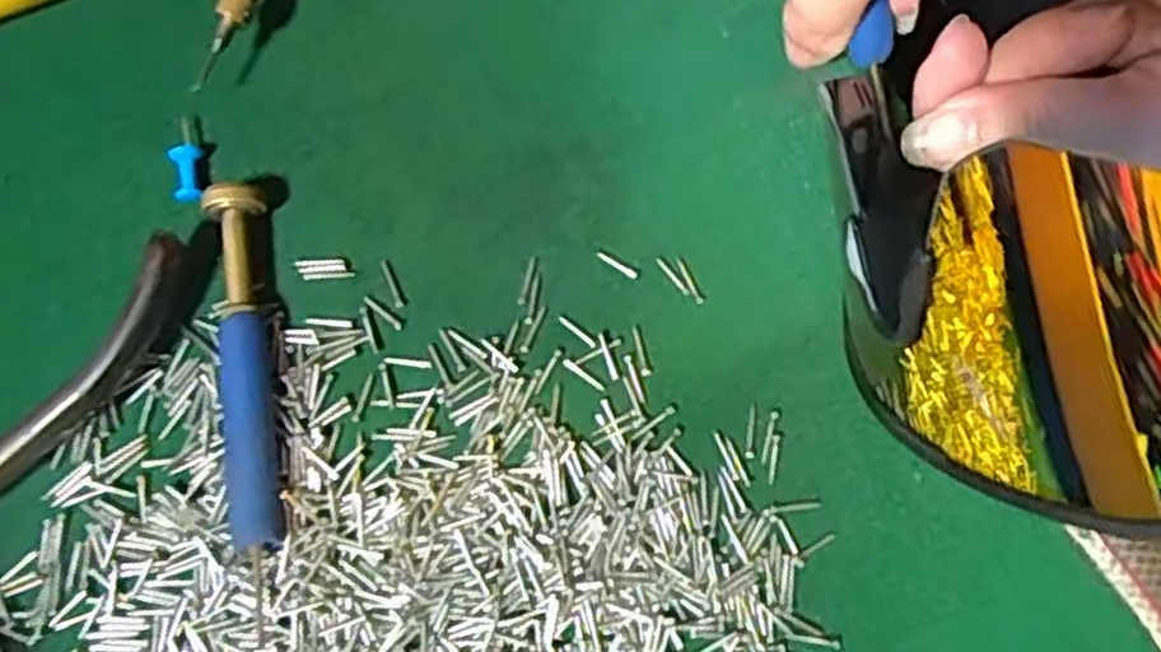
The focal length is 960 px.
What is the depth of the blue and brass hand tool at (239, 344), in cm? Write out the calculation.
Edges: (232, 183), (255, 549)
Real span across the view: about 8.7 cm
Span in the image = sqrt((255 - 232)^2 + (549 - 183)^2) = 367 px
Distance from the camera = focal length * real span / span in the image = 960 * 8.7 / 367 = 22.8 cm
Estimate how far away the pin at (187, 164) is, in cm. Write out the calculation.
Edges: (181, 118), (195, 202)
Real span across the view: about 2.1 cm
Span in the image = sqrt((195 - 181)^2 + (202 - 118)^2) = 85 px
Distance from the camera = focal length * real span / span in the image = 960 * 2.1 / 85 = 23.7 cm
